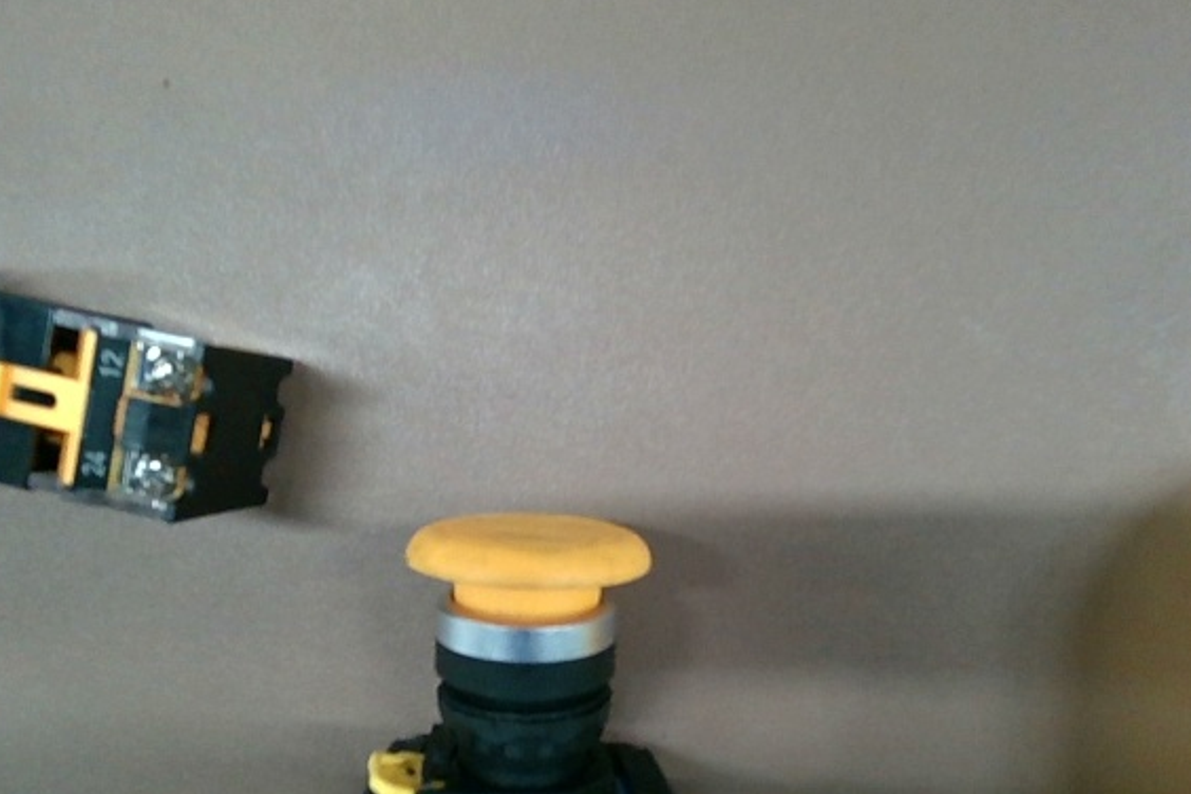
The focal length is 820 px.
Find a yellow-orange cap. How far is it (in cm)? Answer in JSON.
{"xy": [518, 566], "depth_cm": 12.6}
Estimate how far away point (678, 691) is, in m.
0.156
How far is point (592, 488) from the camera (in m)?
0.154
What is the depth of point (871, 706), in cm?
15.2
